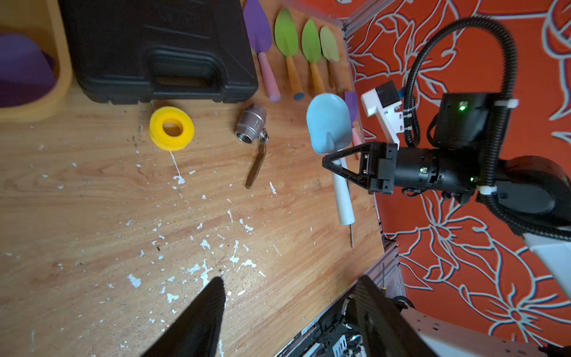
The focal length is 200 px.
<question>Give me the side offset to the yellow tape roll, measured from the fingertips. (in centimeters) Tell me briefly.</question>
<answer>18.4 centimeters left, more or less.</answer>
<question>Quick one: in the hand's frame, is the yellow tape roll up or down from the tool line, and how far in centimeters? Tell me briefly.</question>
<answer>Around 0.4 centimeters up, I think.</answer>
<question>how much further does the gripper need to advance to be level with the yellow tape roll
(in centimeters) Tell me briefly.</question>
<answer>24.8 centimeters along the approach axis.</answer>
